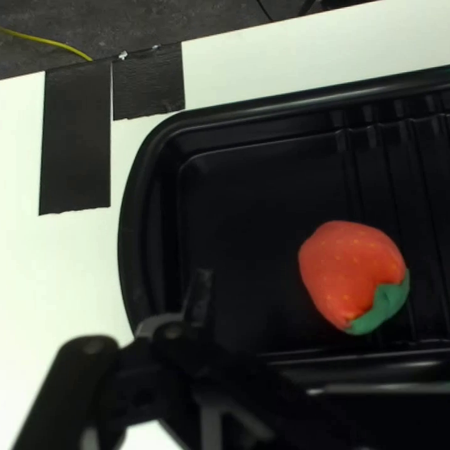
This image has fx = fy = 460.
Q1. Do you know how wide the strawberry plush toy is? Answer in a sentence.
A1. The span of the strawberry plush toy from edge to edge is 1.8 inches.

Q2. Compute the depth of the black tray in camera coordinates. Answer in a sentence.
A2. The distance from the camera to the black tray is 10.4 inches.

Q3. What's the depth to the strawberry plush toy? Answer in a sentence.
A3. Seen from the camera, the strawberry plush toy lies at a depth of 8.0 inches.

